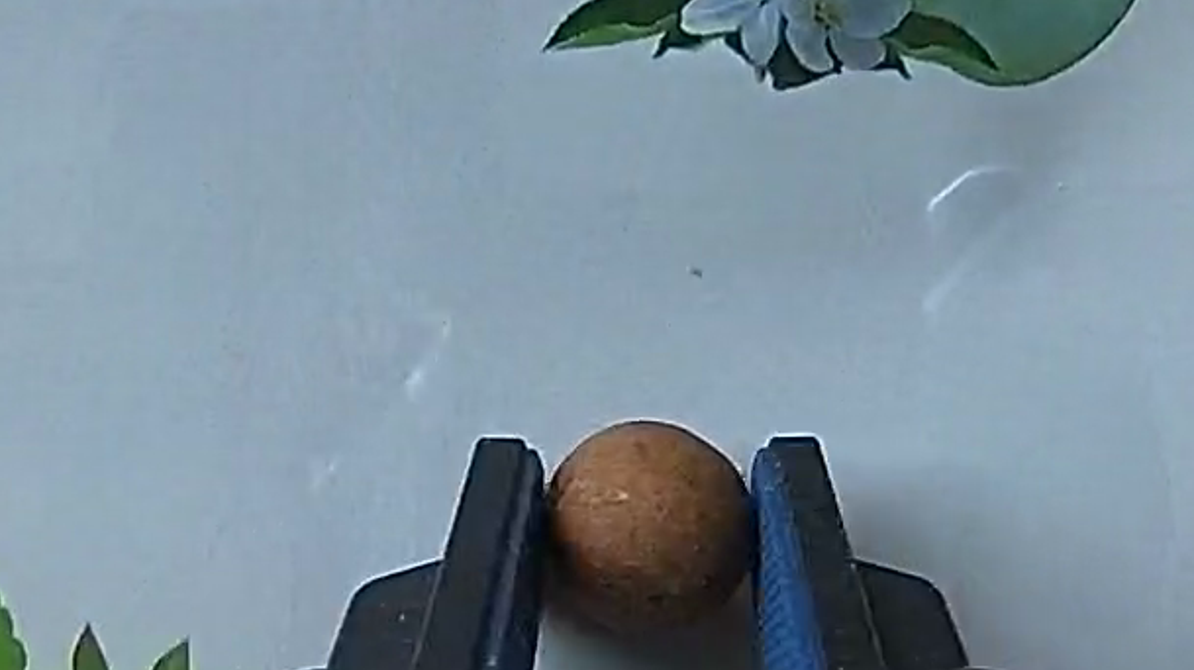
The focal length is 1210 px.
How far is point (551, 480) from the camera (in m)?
0.12
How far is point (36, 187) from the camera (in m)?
0.13
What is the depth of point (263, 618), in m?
0.12
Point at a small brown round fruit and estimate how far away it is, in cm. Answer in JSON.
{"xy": [653, 527], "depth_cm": 10.9}
